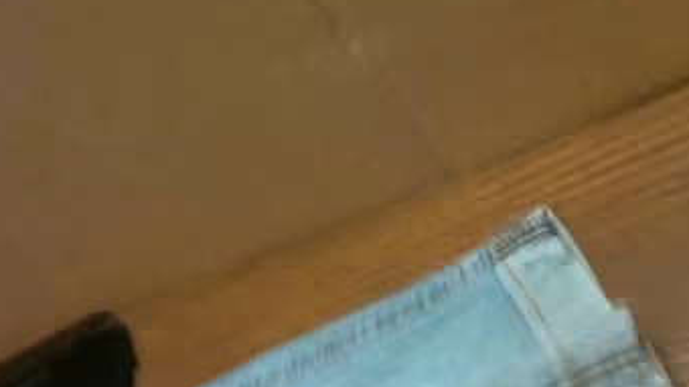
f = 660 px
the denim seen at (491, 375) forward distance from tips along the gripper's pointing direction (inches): 5.3
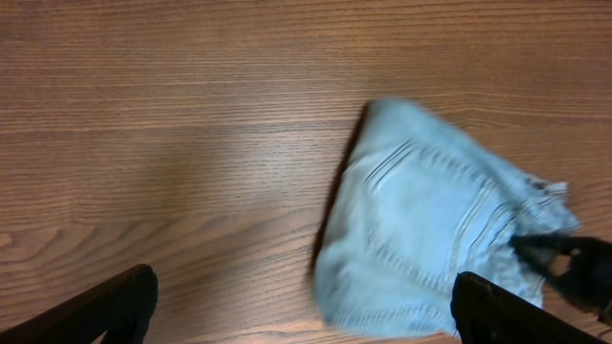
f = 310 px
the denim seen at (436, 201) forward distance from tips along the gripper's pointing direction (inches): 9.3
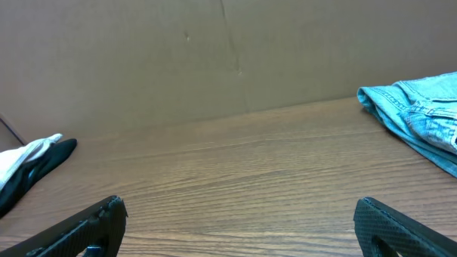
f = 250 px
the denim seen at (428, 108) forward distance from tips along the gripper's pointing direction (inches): 9.5
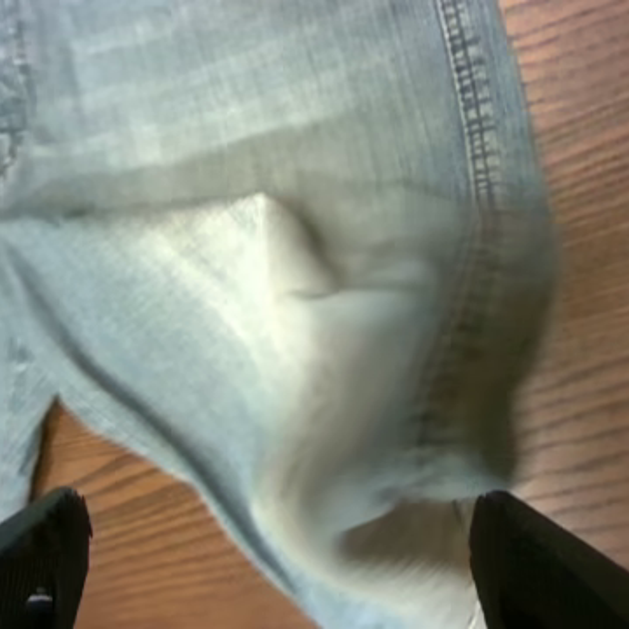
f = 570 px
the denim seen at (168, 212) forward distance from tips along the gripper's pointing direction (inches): 7.5
